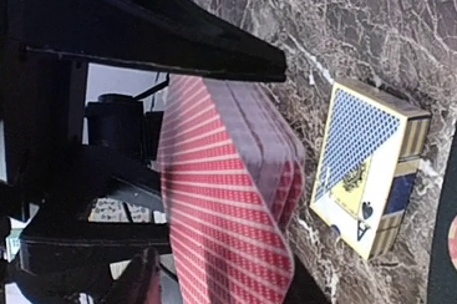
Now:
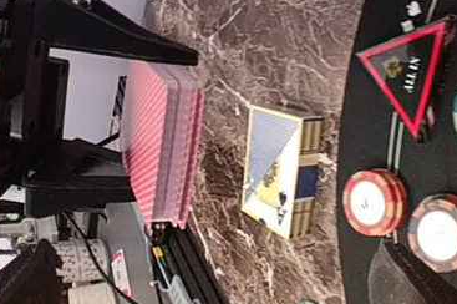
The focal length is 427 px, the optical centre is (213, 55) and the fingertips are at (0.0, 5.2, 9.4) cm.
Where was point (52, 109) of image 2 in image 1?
[64, 112]
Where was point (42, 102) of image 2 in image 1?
[48, 108]
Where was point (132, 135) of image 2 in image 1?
[176, 152]
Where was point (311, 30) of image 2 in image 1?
out of view
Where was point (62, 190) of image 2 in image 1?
[72, 247]
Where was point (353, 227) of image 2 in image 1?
[455, 268]
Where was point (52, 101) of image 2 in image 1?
[64, 102]
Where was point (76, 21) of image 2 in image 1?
[81, 13]
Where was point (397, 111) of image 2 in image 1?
out of view
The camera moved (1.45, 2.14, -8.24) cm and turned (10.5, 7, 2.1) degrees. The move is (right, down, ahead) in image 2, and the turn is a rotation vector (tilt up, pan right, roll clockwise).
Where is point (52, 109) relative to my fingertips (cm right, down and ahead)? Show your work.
In image 1: (64, 112)
Lens distortion: significant, but it mostly cancels in the depth
Corrected for the turn = (64, 112) rotated by (-10.5, -7, -2.1) degrees = (-2, 207)
Disparity in y = 207 - 109 = 98 px
Pixels from centre = 207 - 55 = 152 px
Depth = (focal length * move down - pixels from centre * move ahead) / disparity = (427 * 2.14 - 152 * (-8.24)) / 98 = (913.78 - (-1252.48)) / 98 = 2166.26 / 98 = 22.1 cm
Right of the camera: about -8.8 cm
Down from the camera: about 2.9 cm
Offset = (right, down, depth) - fingertips = (-8.8, 2.9, 22.1) - (0.0, 5.2, 9.4) = (-8.8, -2.3, 12.7) cm
Between the fingers? no
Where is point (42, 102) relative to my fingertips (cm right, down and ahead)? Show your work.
In image 1: (48, 108)
Lens distortion: significant, but it mostly cancels in the depth
Corrected for the turn = (48, 108) rotated by (-10.5, -7, -2.1) degrees = (-21, 204)
Disparity in y = 204 - 102 = 102 px
Pixels from centre = 204 - 55 = 149 px
Depth = (focal length * move down - pixels from centre * move ahead) / disparity = (427 * 2.14 - 149 * (-8.24)) / 102 = (913.78 - (-1227.76)) / 102 = 2141.54 / 102 = 21.0 cm
Right of the camera: about -8.9 cm
Down from the camera: about 2.5 cm
Offset = (right, down, depth) - fingertips = (-8.9, 2.5, 21.0) - (0.0, 5.2, 9.4) = (-8.9, -2.7, 11.6) cm
Between the fingers? no
